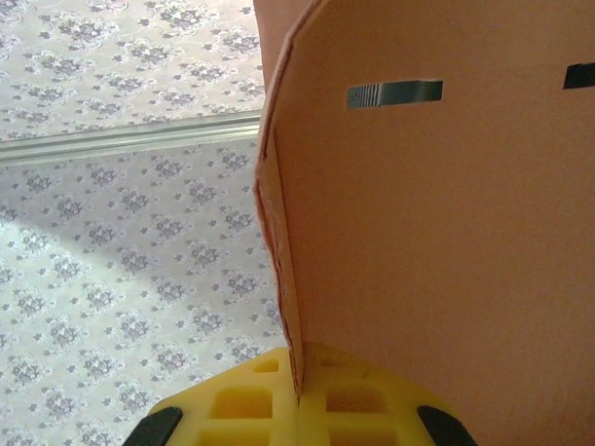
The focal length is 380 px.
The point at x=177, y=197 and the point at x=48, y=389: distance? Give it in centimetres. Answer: About 39.6 cm
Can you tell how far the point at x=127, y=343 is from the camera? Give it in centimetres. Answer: About 65.4 cm
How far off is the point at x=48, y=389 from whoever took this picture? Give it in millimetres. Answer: About 643 mm
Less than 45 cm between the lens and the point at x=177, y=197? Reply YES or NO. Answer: NO
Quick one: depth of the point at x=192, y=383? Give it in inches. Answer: About 24.9 in
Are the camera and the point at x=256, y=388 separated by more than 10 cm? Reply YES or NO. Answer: NO
